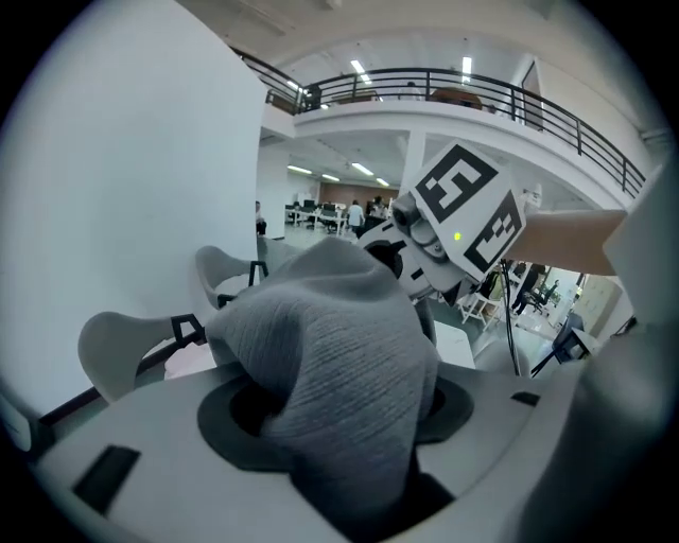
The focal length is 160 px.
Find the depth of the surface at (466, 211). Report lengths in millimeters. 90
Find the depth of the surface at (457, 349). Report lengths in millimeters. 452
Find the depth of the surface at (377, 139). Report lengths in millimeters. 2465
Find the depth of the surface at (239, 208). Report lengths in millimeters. 1050
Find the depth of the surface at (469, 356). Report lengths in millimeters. 421
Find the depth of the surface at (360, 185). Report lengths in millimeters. 4709
